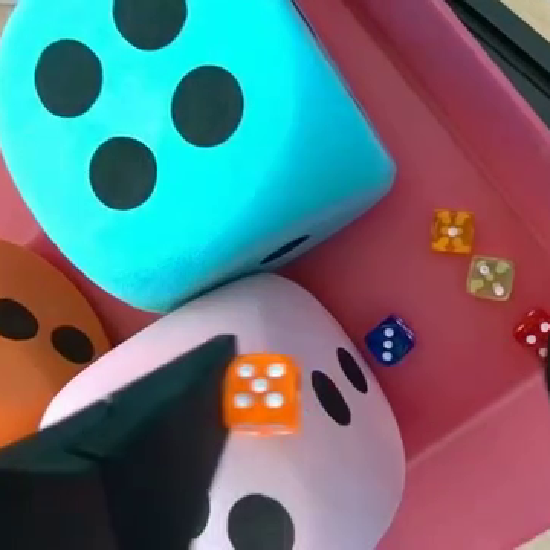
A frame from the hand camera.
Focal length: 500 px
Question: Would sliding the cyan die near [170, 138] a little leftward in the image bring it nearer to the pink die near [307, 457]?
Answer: No.

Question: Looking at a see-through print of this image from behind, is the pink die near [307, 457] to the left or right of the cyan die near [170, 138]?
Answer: Left.

